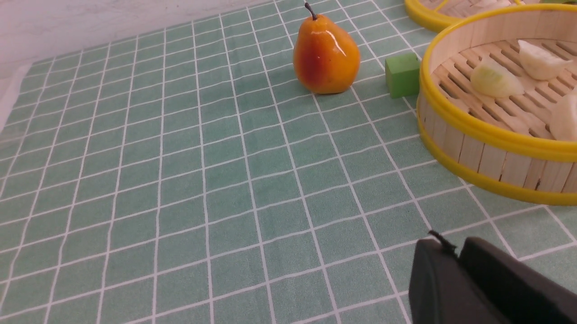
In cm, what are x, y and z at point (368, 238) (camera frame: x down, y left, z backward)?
(6.0, -6.4, -33.9)

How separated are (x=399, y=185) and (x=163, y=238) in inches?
8.83

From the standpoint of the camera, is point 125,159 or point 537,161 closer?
point 537,161

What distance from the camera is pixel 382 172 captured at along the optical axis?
387mm

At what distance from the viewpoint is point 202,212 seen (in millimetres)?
395

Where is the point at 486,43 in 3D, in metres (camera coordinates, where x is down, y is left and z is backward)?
(-0.138, -0.218, -0.459)

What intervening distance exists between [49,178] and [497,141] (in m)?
0.472

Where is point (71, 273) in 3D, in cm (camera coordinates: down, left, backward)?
(9.8, 20.0, -37.4)

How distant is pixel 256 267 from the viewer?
0.340 meters

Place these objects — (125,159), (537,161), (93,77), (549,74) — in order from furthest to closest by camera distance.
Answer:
(93,77) > (125,159) > (549,74) > (537,161)

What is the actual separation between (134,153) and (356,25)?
1.169 ft

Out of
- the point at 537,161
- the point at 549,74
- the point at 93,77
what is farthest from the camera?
the point at 93,77

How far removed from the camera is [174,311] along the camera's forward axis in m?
0.326

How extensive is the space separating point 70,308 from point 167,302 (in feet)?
0.288

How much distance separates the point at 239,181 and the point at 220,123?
10.6 cm

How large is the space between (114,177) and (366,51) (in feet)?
1.147

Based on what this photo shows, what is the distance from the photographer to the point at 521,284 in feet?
0.301

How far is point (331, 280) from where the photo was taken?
1.044 feet

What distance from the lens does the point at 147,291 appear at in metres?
0.344

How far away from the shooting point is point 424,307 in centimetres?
10.0

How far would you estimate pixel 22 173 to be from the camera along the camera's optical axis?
0.498m

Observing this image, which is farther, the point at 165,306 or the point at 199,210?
the point at 199,210
